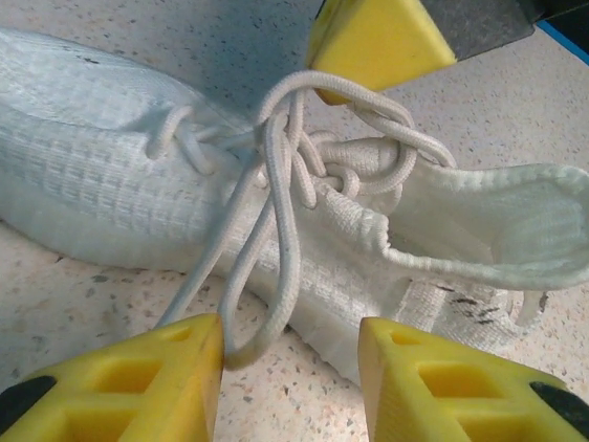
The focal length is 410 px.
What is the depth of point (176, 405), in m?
0.062
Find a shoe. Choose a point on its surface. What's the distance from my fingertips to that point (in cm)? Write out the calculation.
Where the fingertips would meet: pixel (290, 339), depth: about 9.3 cm
Shoe: pixel (109, 161), depth: about 12.6 cm
Ahead = object depth - fingertip depth = 12.6 - 9.3 = 3.3 cm
Right of the fingertips: about -5.6 cm
Down from the fingertips: about -4.3 cm
Straight-line distance = sqrt(ahead^2 + right^2 + down^2) = sqrt(3.3^2 + (-5.6)^2 + (-4.3)^2) = 7.8 cm
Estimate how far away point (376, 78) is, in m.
0.124
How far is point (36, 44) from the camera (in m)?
0.159
